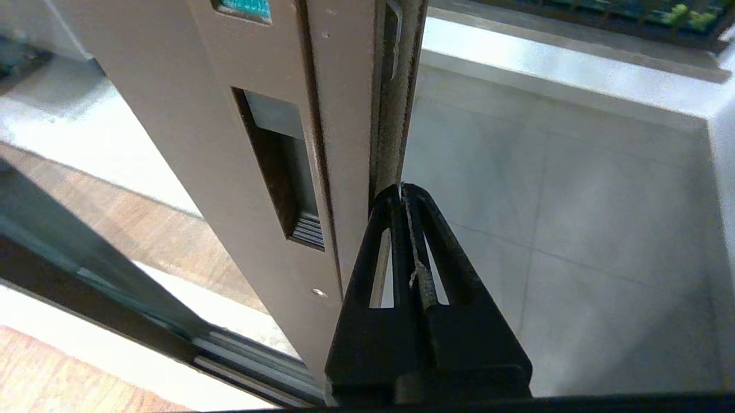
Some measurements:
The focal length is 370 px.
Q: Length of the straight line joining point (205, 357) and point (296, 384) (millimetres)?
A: 279 mm
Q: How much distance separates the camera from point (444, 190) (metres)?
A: 1.363 m
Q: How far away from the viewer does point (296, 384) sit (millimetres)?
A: 966 mm
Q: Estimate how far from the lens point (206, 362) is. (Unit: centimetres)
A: 101.2 cm
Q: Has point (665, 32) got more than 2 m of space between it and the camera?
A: nope
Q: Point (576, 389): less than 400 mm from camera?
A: nope
